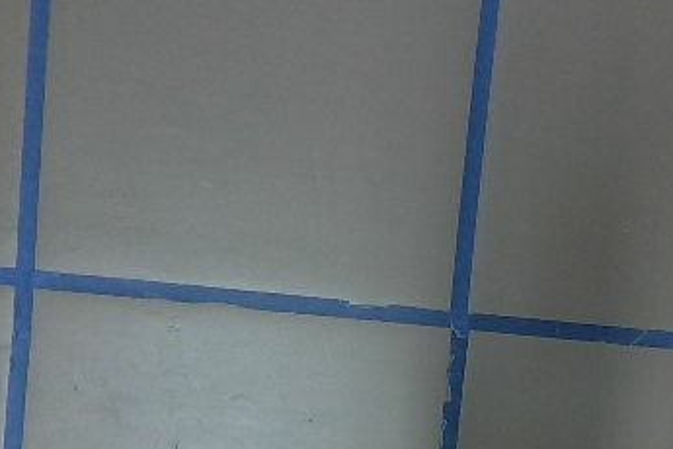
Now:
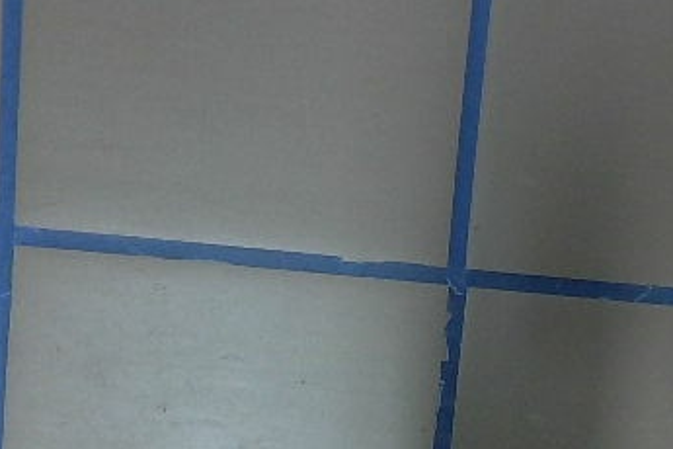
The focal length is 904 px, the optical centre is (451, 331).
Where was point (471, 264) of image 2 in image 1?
[472, 308]
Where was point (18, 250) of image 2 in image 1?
[38, 293]
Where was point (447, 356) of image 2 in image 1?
[450, 396]
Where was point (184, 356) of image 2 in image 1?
[196, 395]
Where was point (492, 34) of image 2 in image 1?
[494, 89]
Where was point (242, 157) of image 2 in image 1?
[254, 205]
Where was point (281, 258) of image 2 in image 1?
[291, 302]
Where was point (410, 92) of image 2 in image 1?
[415, 144]
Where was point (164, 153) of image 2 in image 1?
[180, 201]
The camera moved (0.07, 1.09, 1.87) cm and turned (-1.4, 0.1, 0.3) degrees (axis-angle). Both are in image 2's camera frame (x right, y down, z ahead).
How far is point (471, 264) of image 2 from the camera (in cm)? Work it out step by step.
Same point in image 1: (472, 308)
Lens distortion: small
Without the rotation = (472, 308) rotated by (1.4, -0.1, -0.3) degrees = (470, 286)
Disparity in y = 286 - 264 = 22 px
Pixels from centre = 286 - 331 = -45 px
Depth = (focal length · move down - pixels from centre · move ahead) / disparity = (904 · 1.09 - (-45) · 1.87) / 22 = (985.36 - (-84.15)) / 22 = 1069.51 / 22 = 48.6 cm
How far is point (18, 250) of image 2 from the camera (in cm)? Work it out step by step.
Same point in image 1: (38, 293)
Lens distortion: small
Without the rotation = (38, 293) rotated by (1.4, -0.1, -0.3) degrees = (35, 273)
Disparity in y = 273 - 250 = 23 px
Pixels from centre = 273 - 331 = -58 px
Depth = (focal length · move down - pixels from centre · move ahead) / disparity = (904 · 1.09 - (-58) · 1.87) / 23 = (985.36 - (-108.46)) / 23 = 1093.82 / 23 = 47.6 cm
